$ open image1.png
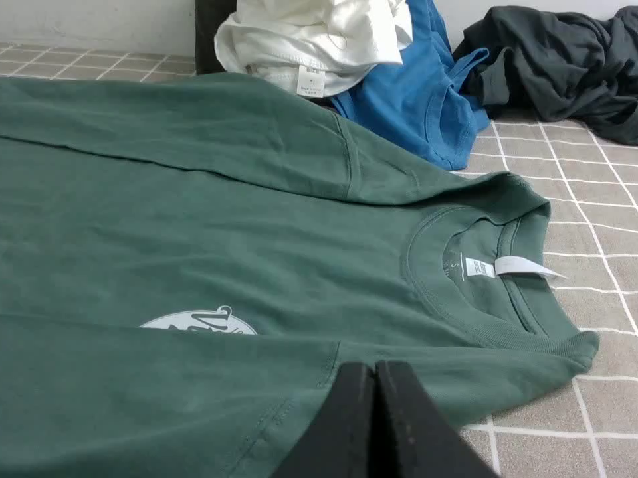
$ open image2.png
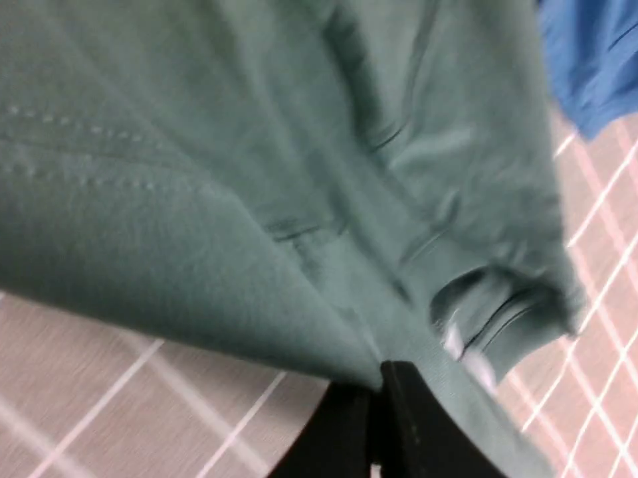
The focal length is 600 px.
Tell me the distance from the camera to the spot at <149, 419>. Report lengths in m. 0.223 m
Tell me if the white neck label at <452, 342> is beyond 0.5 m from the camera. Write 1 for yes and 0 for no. 0
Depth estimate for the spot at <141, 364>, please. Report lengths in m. 0.223 m
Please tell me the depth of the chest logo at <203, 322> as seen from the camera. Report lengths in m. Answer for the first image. 0.336 m
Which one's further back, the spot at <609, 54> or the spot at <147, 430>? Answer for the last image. the spot at <609, 54>
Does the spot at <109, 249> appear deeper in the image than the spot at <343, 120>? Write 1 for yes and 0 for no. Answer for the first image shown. 0
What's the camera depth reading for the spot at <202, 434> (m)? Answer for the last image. 0.233 m
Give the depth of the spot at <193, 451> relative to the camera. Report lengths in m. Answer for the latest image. 0.231 m
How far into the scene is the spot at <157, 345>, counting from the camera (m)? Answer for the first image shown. 0.323 m
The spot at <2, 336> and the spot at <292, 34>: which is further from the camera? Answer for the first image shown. the spot at <292, 34>
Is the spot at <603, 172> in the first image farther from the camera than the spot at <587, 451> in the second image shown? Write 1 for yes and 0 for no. 1
